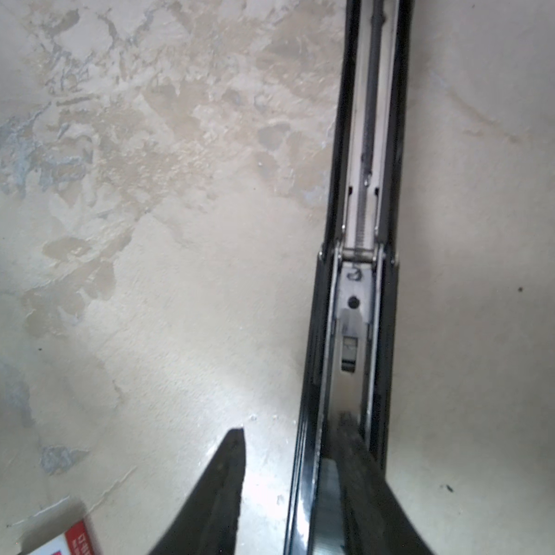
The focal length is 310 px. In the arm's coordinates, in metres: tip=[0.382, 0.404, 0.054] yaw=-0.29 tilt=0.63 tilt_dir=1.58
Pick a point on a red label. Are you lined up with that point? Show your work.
Red label: at (76, 536)
Going straight down, the gripper lands at: (306, 416)
Offset right in the image ≈ -0.104 m
Offset up in the image ≈ -0.054 m
Image right, in the arm's axes = (cos(yaw), sin(yaw)) = (cos(-0.29), sin(-0.29)) = (0.958, -0.286)
Image up, in the arm's axes = (-sin(yaw), cos(yaw)) = (0.286, 0.958)
Move = offset right × image right + offset up × image up = -0.104 × (0.958, -0.286) + (-0.054) × (0.286, 0.958) = (-0.115, -0.022) m
Goal = tip + move = (0.382, 0.404) + (-0.115, -0.022) = (0.267, 0.382) m
Length of the move = √((-0.115)² + (-0.022)²) = 0.117 m
Lined up (within 0.02 m)? 0.117 ≥ 0.02, so no
